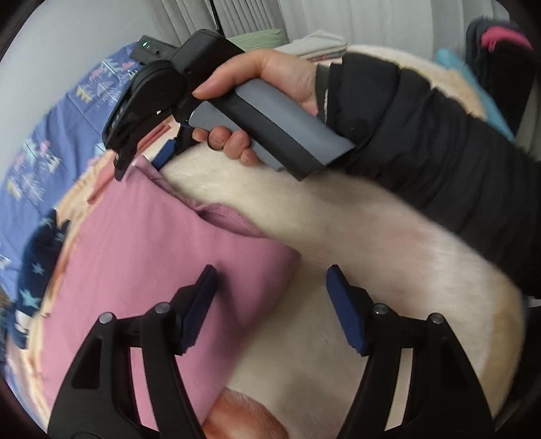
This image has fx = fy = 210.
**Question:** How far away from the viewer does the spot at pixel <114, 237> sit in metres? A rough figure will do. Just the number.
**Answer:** 0.17

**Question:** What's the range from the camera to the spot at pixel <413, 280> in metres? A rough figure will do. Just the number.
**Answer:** 0.10

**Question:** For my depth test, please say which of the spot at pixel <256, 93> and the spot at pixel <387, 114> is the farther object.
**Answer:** spot at pixel <256, 93>

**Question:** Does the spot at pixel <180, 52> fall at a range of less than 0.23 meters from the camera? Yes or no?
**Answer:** yes

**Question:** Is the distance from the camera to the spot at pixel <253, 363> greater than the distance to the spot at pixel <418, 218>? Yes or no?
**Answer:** no

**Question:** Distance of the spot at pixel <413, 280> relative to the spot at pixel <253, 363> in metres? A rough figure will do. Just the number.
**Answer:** 0.11

